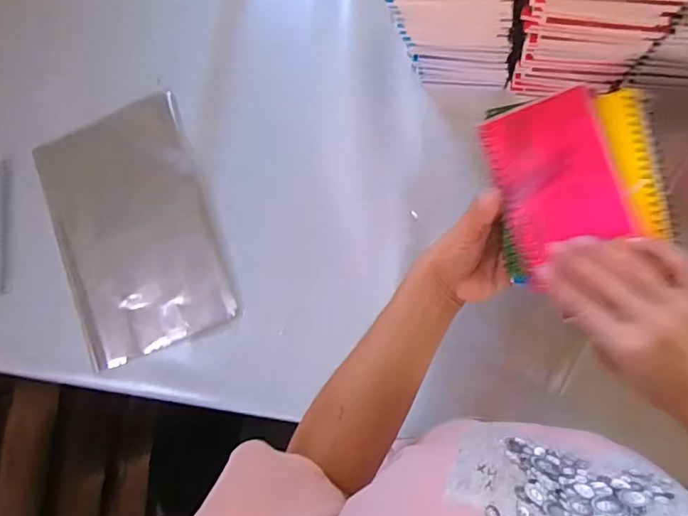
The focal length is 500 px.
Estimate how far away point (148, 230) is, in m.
0.515
